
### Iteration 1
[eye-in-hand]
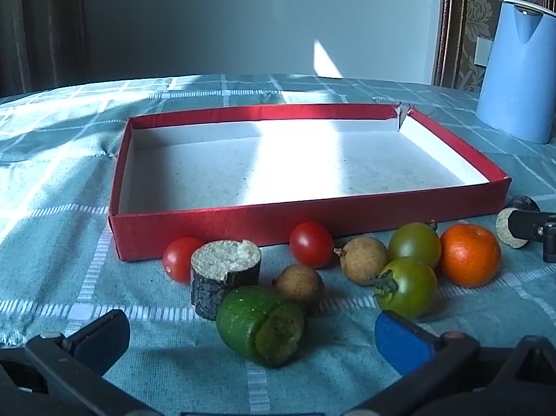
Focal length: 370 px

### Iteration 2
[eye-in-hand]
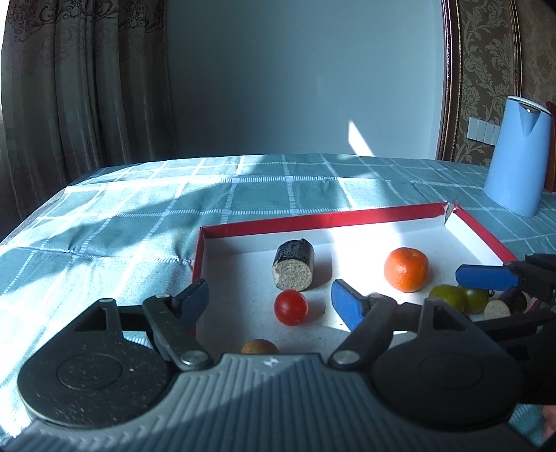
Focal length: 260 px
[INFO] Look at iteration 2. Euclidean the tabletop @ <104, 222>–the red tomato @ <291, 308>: 301 mm
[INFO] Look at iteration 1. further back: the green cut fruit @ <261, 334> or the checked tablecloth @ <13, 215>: the checked tablecloth
